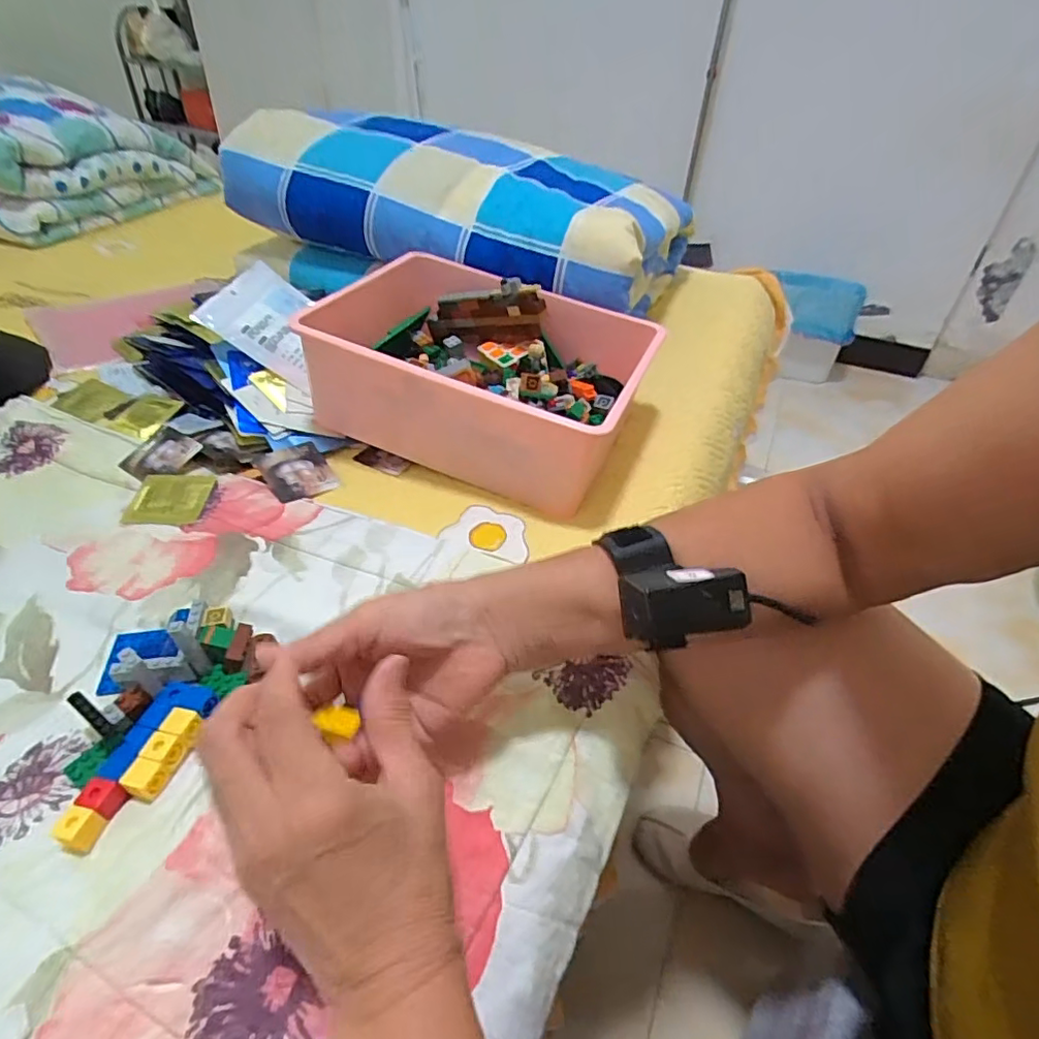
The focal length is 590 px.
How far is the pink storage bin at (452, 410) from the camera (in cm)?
61.6
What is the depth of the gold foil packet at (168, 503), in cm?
53.6
